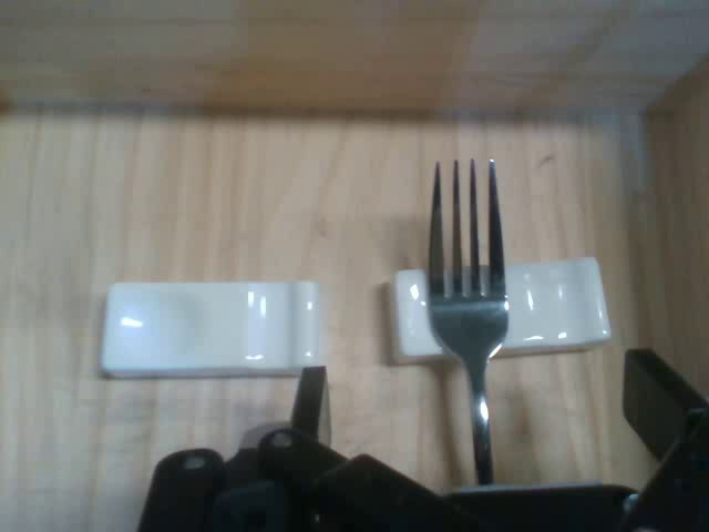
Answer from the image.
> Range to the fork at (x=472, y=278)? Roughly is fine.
229 mm
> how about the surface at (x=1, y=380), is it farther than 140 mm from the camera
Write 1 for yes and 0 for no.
1
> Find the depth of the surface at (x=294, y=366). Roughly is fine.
229 mm
